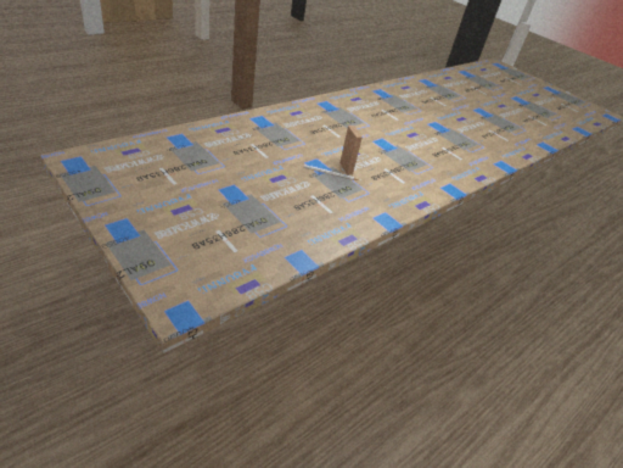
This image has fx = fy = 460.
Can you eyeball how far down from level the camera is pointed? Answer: approximately 40 degrees
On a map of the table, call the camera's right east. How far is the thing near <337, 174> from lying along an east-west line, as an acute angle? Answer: approximately 12 degrees
